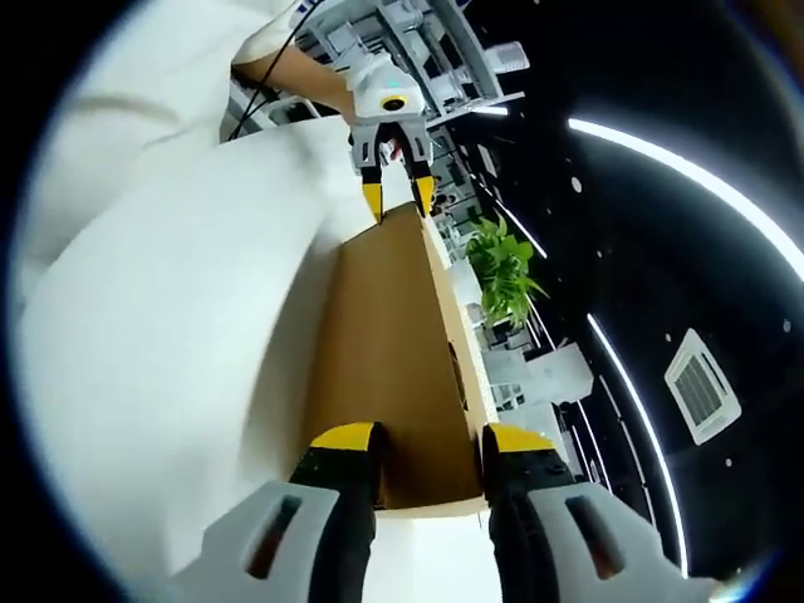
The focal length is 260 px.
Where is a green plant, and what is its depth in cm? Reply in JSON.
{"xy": [498, 256], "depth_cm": 77.3}
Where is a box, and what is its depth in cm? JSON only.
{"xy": [395, 364], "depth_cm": 14.5}
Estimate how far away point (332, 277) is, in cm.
26.7
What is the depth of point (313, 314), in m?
0.21
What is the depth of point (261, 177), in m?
0.19
